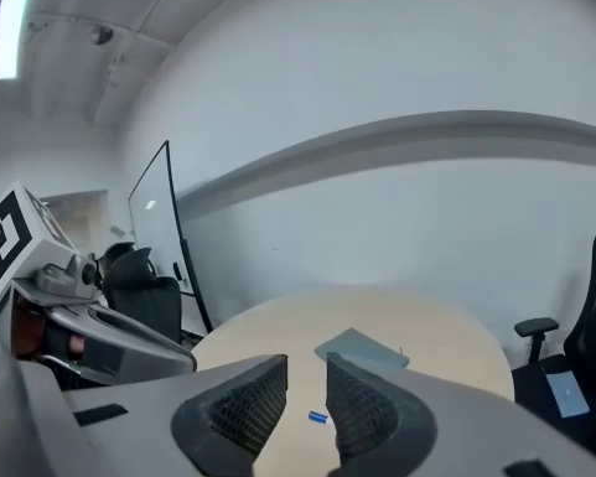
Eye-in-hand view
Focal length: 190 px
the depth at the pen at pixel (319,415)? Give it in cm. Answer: 27.7 cm
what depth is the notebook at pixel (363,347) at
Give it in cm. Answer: 45.8 cm
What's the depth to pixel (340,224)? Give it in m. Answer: 0.977 m
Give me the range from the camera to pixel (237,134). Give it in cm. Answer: 103.7 cm
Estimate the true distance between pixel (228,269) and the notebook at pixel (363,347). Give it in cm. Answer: 125.3 cm
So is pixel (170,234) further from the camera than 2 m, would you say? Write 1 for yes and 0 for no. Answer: 0
